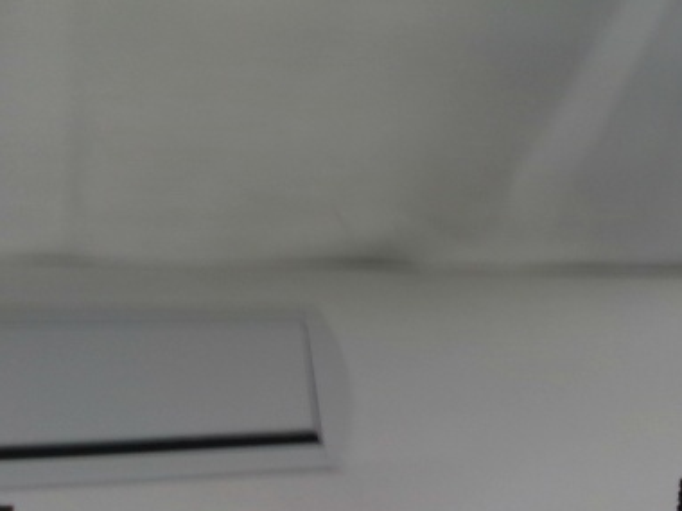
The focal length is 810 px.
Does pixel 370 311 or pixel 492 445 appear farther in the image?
pixel 370 311

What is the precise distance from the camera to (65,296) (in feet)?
1.641

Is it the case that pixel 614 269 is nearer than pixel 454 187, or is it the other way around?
pixel 454 187

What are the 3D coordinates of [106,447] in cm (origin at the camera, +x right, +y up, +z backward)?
(-12.3, -10.1, -43.4)

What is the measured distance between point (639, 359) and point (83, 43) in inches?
14.86

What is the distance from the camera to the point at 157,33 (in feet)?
1.287

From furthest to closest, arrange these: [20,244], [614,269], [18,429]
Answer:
[614,269] > [20,244] > [18,429]

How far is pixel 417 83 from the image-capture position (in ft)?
1.424

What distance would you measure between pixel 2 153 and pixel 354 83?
0.190m

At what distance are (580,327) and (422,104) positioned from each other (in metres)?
0.192

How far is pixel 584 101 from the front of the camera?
0.474 meters

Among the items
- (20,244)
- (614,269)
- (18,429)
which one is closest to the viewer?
(18,429)

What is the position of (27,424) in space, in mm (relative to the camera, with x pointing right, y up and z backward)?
(-165, -89, -439)

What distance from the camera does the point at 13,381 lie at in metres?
0.456

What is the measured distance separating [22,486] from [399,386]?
0.210 m

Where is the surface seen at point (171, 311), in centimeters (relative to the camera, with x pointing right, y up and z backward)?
(-10.4, -3.4, -50.3)

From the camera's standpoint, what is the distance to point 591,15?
0.421 metres

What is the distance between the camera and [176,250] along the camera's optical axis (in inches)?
20.50

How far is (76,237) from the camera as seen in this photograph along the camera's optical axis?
501 millimetres

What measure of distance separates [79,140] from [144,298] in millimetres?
111

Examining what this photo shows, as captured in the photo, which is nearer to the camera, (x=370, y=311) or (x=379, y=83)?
(x=379, y=83)

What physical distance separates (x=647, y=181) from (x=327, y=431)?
0.923 feet

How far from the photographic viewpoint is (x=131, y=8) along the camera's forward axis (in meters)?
0.380
